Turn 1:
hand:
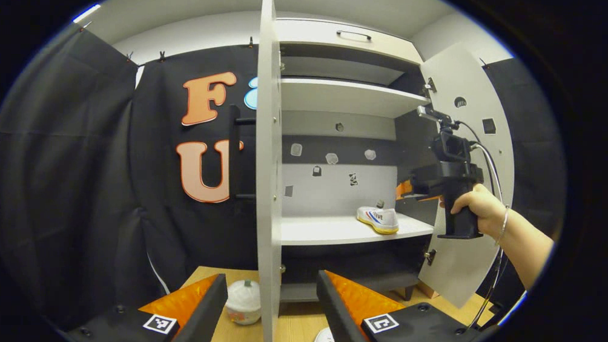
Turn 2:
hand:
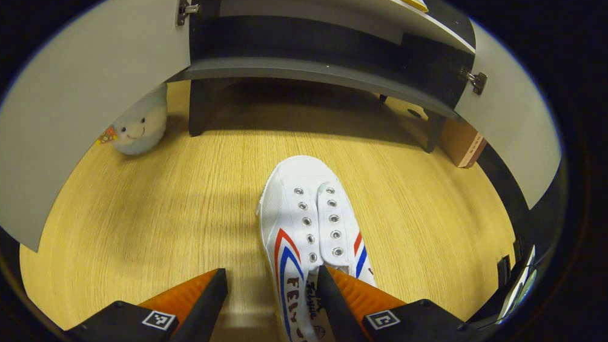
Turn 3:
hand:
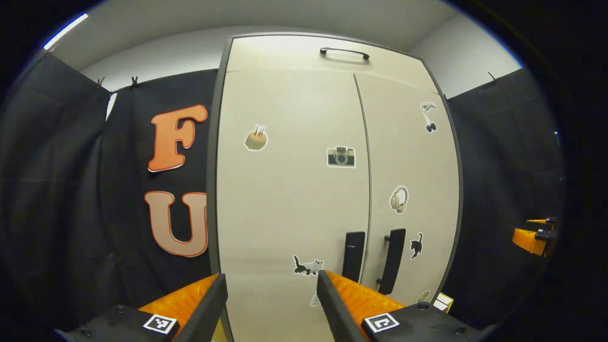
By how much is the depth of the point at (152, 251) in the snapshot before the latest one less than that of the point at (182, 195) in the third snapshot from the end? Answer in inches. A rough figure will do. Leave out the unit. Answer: 27
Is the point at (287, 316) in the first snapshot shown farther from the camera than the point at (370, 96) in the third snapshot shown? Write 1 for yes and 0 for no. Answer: 1
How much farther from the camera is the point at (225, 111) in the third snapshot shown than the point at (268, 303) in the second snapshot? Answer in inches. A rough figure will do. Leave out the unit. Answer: 7
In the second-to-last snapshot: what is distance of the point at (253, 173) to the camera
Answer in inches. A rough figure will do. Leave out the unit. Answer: 10
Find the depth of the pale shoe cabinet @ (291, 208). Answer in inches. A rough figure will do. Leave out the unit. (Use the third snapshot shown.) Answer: 12
